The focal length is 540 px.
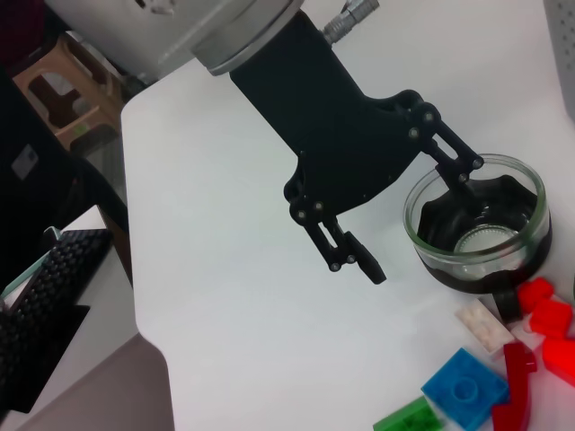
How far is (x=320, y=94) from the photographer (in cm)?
24.6

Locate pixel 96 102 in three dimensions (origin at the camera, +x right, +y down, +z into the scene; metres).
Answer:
(-1.027, -0.606, 2.869)

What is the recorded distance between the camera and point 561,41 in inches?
12.08

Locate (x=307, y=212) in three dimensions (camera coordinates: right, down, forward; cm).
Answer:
(0.8, -0.3, 28.3)

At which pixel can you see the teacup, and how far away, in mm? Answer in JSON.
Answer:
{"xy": [476, 224], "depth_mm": 348}

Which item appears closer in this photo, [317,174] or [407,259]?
[317,174]

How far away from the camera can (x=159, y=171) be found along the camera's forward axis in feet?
1.92

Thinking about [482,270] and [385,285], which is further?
[385,285]

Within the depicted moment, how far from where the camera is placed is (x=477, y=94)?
1.406ft

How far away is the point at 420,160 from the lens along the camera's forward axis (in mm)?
414

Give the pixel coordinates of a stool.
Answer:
(72, 81)

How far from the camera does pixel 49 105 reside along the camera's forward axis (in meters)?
3.27

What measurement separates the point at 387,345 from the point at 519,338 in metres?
0.07

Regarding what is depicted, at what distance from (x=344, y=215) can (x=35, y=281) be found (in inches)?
28.83

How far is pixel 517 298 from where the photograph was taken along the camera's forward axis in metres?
0.29

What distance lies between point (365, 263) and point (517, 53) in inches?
9.61

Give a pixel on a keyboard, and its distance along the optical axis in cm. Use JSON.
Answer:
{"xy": [45, 288], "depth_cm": 92.4}

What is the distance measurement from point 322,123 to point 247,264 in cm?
20.1

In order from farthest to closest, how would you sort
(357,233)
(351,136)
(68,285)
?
(68,285) → (357,233) → (351,136)

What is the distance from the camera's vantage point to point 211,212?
49.7cm
